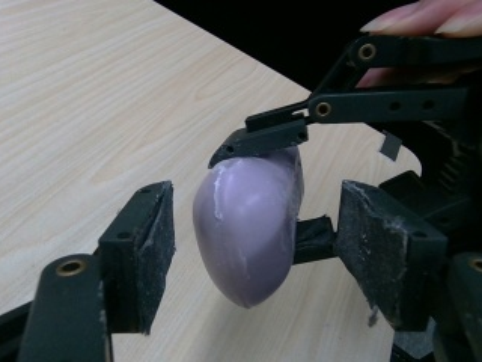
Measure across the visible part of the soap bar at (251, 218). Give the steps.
Actual size ≈ 4.9 cm
Edges: (240, 157), (267, 297)
Size in the image = sqrt((267 - 240)^2 + (297 - 157)^2) = 143 px
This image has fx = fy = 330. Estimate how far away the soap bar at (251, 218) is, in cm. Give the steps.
Depth = focal length * actual size / size in the image = 330 * 4.9 / 143 = 11.3 cm
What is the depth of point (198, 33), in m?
0.450
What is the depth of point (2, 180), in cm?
23.8
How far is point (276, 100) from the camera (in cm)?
40.2
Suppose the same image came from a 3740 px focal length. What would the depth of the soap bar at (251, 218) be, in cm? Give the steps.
Depth = focal length * actual size / size in the image = 3740 * 4.9 / 143 = 128.2 cm
